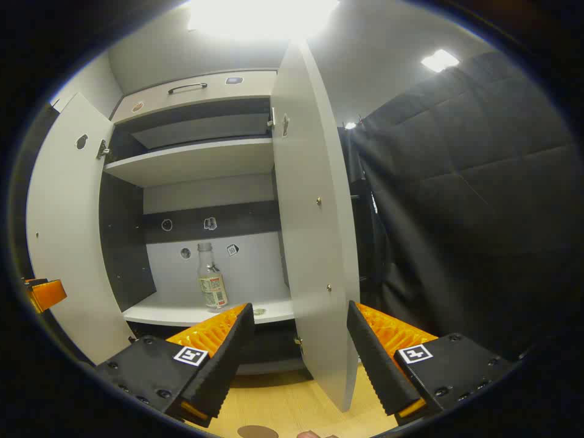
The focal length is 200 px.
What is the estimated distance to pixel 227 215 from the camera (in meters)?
0.691

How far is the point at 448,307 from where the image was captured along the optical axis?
1.887 ft

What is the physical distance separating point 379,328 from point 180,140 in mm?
675

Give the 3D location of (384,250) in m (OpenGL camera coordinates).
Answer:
(0.542, -0.211, -1.016)

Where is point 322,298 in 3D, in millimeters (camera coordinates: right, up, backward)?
(37, -110, -215)

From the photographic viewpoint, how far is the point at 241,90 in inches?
15.67

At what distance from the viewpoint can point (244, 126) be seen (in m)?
0.568

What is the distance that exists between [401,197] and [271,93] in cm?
82.0

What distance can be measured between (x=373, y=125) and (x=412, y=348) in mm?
1283

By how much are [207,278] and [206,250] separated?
8.3 cm

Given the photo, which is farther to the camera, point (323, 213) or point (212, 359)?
point (323, 213)

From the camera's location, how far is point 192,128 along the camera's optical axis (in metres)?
0.495

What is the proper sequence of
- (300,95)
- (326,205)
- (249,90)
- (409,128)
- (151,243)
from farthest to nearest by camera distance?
(409,128) > (151,243) > (249,90) > (300,95) > (326,205)

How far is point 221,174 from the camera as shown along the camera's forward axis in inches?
25.13

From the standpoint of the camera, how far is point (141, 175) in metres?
0.464

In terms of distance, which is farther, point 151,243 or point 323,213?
point 151,243

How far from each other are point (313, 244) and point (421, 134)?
0.897 m

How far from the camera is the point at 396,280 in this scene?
90.8cm

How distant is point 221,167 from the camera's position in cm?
56.8

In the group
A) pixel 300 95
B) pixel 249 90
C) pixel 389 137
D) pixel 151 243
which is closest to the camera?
pixel 300 95

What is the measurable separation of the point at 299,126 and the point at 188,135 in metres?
0.467

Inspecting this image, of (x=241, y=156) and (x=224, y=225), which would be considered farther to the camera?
(x=224, y=225)

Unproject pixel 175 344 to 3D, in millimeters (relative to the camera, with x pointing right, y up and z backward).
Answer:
(-61, -72, -65)
